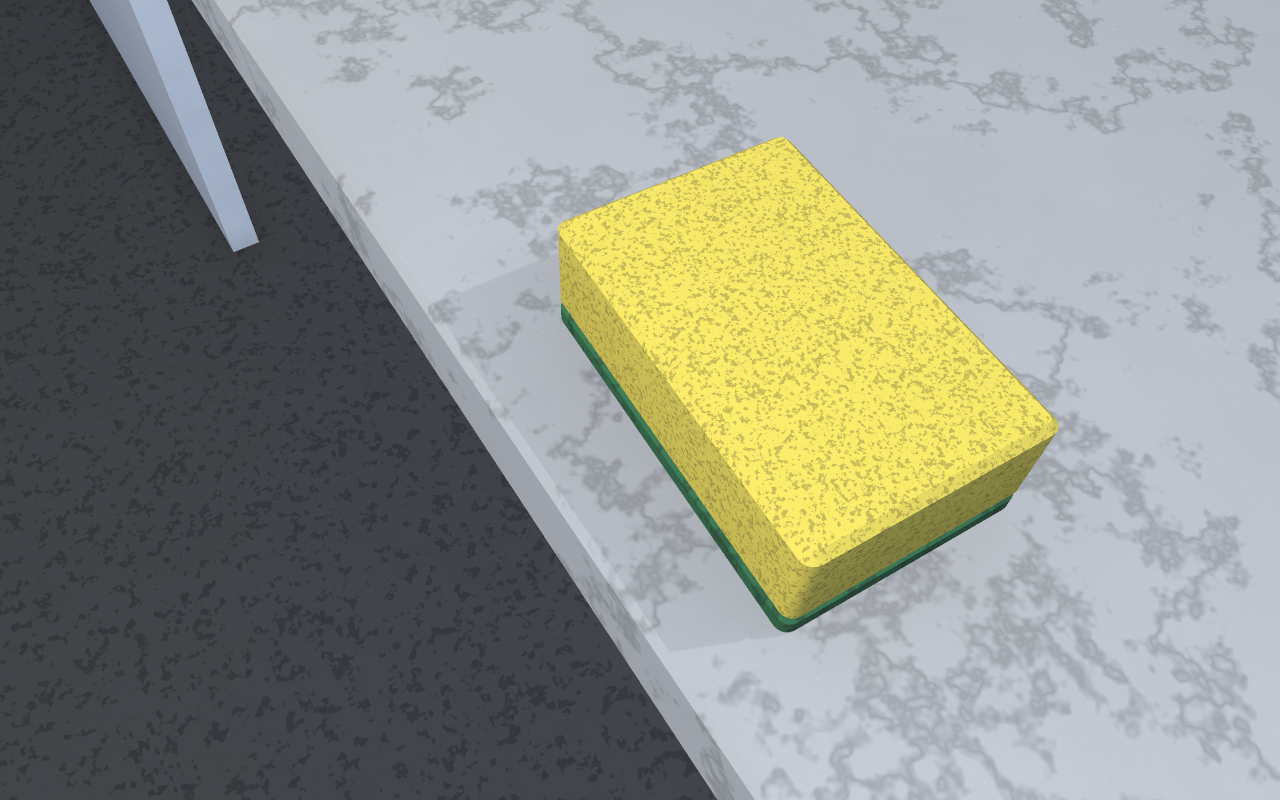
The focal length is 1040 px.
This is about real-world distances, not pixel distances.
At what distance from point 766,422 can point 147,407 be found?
3.757 feet

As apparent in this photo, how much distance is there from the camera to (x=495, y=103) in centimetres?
29.2

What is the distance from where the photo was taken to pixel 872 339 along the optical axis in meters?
0.207

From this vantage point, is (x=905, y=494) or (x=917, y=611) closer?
(x=905, y=494)

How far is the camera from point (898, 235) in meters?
0.269

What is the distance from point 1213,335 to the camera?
25.4 centimetres

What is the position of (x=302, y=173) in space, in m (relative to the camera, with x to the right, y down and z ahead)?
(-0.456, -0.306, 1.400)

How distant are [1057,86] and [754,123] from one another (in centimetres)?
9.3

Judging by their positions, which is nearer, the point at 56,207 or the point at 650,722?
the point at 650,722

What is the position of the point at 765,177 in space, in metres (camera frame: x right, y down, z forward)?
(0.028, -0.050, 0.232)

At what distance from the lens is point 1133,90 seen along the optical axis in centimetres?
30.6

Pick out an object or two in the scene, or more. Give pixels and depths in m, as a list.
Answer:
- sponge (794, 376): 0.201 m

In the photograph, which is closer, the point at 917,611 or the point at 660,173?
the point at 917,611

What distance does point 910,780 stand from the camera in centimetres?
19.1

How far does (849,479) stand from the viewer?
0.618 ft

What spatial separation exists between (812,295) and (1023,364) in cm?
6.6

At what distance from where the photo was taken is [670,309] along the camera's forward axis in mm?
209

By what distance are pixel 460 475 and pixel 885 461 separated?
988 mm
